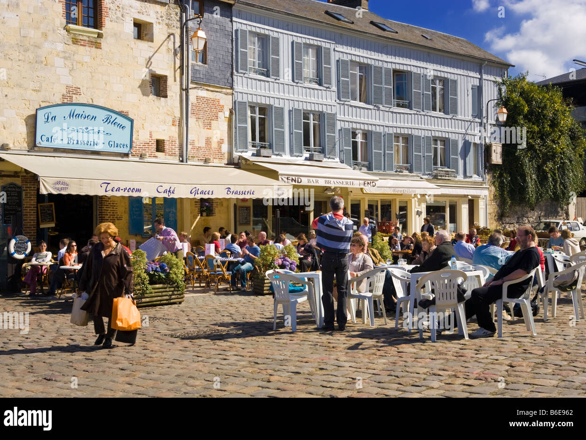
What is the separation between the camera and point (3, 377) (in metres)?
6.19

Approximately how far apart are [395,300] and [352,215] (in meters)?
14.7

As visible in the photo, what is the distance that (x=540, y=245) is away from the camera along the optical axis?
2588 centimetres

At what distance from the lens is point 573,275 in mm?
9465

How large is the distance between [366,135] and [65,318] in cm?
1677

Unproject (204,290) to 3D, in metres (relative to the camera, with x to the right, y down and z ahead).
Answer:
(-1.85, 1.47, 13.92)

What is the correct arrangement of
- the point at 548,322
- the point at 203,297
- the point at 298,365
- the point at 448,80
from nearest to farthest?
the point at 298,365 → the point at 548,322 → the point at 203,297 → the point at 448,80

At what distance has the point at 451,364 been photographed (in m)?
6.43

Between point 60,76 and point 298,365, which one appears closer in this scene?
point 298,365

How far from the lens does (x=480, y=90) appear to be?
29.3m

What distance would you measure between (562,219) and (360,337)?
27041mm

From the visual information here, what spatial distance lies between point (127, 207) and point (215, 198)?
96.6 inches

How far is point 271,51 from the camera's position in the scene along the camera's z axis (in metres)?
21.6

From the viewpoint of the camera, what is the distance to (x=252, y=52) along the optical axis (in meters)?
21.4

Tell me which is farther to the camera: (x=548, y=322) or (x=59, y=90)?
(x=59, y=90)

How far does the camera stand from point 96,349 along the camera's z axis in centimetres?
769

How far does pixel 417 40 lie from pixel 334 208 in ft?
67.8

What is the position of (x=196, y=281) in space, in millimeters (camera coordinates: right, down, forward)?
(-2367, 1502, 16312)

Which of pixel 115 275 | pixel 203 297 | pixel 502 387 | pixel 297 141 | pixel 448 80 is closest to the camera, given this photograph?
pixel 502 387

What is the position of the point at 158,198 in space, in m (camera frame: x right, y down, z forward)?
(-3.82, -0.60, 18.99)

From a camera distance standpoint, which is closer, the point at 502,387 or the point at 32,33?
the point at 502,387

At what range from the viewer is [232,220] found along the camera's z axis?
67.2ft

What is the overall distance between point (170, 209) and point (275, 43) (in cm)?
669
